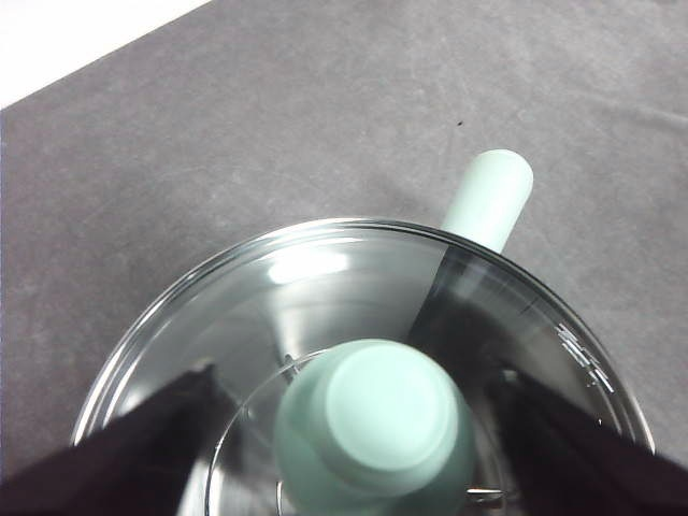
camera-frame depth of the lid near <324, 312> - 17.5 centimeters
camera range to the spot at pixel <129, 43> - 44.4 centimeters
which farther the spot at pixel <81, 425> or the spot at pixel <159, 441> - the spot at pixel <81, 425>
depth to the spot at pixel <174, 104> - 40.4 centimeters
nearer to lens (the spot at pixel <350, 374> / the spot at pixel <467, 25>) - the spot at pixel <350, 374>
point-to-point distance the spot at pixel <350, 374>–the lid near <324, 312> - 6.9 centimeters
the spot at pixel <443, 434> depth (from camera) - 10.1 centimeters
